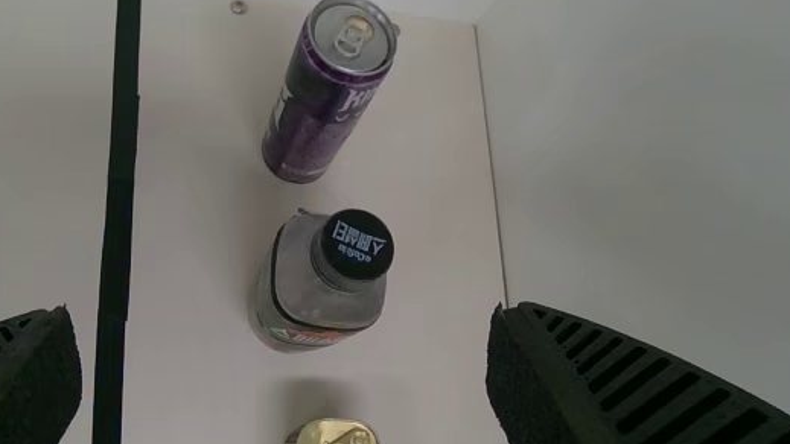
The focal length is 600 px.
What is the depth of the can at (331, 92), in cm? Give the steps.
True size ~ 5.4 cm
Edge pixels: (286, 76), (368, 105)
Size in pixels = sqrt((368 - 286)**2 + (105 - 76)**2) = 87 px
Depth = focal length * true size / size in pixels = 600 * 5.4 / 87 = 37.2 cm
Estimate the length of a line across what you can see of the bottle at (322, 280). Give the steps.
True size ~ 7.2 cm
Edge pixels: (263, 268), (384, 293)
Size in pixels = sqrt((384 - 263)**2 + (293 - 268)**2) = 124 px
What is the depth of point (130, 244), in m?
0.43
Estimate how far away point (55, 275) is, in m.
0.41
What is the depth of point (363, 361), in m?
0.46
